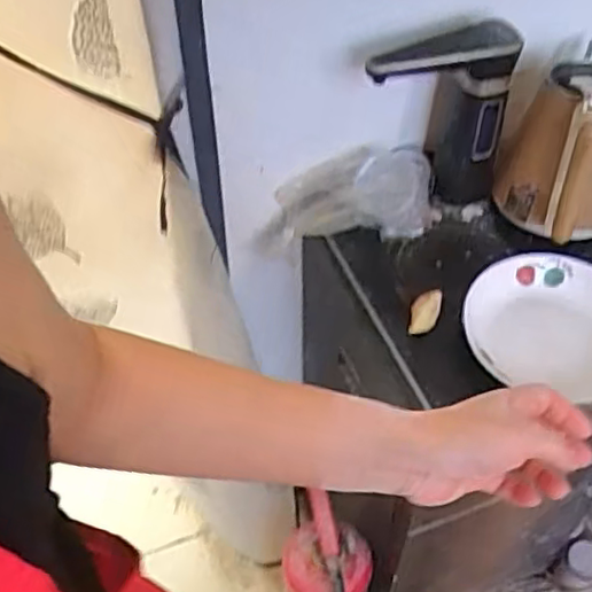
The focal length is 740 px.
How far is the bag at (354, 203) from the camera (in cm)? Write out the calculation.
Edge pixels: (260, 230), (432, 219)
True size ≈ 19.5 cm
Size in pixels = √((432 − 260)² + (230 − 219)²) = 172 px
Depth = focal length × true size ÷ size in pixels = 740 × 19.5 ÷ 172 = 83.9 cm
